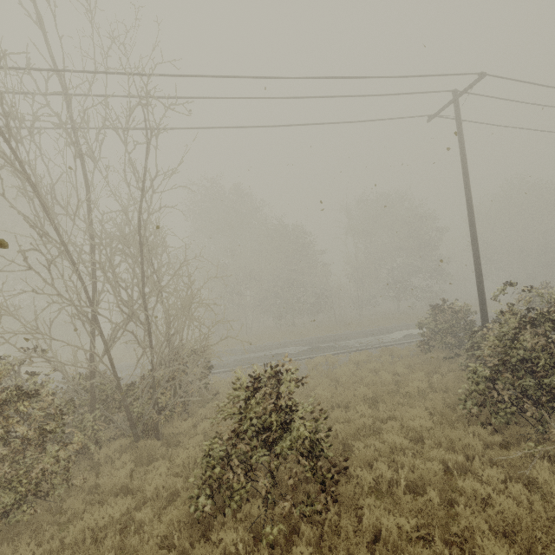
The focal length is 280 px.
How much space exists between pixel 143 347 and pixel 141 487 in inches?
144

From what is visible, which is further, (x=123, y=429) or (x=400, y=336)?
(x=400, y=336)

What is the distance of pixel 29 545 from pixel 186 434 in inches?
157

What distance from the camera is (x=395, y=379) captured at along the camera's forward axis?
11930 mm

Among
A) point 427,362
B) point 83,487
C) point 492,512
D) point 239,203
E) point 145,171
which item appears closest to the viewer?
point 492,512

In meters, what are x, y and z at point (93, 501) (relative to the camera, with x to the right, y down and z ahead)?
(-4.17, 5.07, 6.27)

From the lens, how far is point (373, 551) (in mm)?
4586

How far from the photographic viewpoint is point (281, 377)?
6.26 m

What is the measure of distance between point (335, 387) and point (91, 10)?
52.9ft

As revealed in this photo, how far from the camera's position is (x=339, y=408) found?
992 centimetres

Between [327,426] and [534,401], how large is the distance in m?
5.57

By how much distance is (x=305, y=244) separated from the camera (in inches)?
1257

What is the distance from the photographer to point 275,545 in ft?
15.7

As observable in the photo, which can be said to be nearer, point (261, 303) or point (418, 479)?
point (418, 479)

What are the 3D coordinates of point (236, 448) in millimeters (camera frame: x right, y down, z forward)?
(-789, 3279, 5312)

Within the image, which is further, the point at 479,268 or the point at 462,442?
the point at 479,268

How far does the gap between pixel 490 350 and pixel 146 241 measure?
11.5 metres

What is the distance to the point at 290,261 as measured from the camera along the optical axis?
34.2m

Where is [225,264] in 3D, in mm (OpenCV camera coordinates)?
(-5898, -1437, 31719)

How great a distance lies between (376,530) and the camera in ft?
15.8

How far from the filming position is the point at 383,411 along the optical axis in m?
9.15

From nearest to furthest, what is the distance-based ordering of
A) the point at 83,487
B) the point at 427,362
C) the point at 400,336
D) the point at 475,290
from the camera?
the point at 83,487, the point at 427,362, the point at 400,336, the point at 475,290

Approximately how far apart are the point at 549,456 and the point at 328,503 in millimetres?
5415
